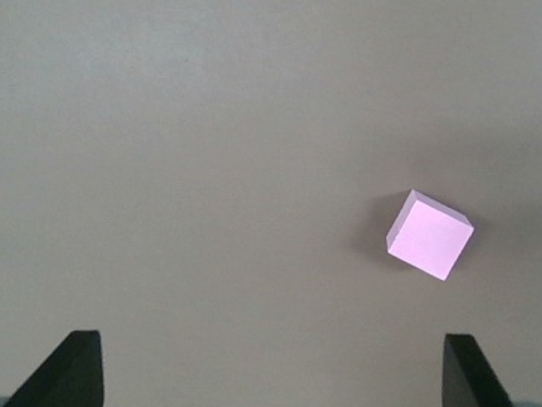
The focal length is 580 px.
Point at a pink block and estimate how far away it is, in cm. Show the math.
Pixel: (428, 235)
Endpoints: (397, 219), (460, 251)
Size in pixels = sqrt((460 - 397)**2 + (251 - 219)**2) = 71 px
Real size ~ 6.8 cm
Distance = focal length * real size / size in pixels = 580 * 6.8 / 71 = 55.5 cm
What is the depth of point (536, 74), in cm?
60.1
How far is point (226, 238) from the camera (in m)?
0.640
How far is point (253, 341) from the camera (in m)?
0.652
